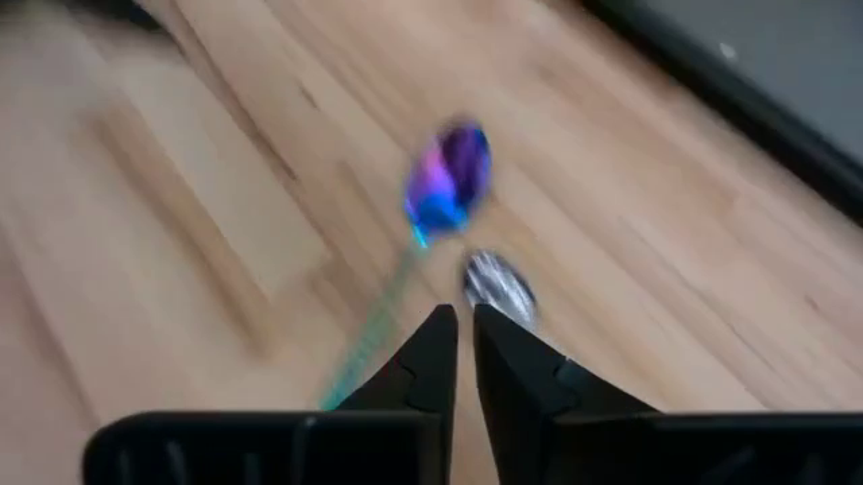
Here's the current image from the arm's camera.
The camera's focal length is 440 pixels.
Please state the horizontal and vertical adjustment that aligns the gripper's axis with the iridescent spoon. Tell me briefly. Go 0.0cm to the left and 0.6cm up.
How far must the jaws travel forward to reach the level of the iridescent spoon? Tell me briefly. Still 13.5cm.
